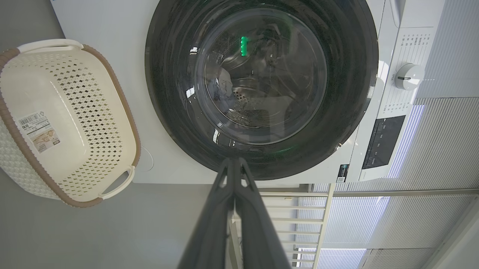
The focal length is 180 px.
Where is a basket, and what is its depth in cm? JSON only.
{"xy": [70, 140], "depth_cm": 43.1}
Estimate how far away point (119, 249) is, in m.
0.571
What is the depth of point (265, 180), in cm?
48.1
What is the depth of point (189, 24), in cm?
35.1
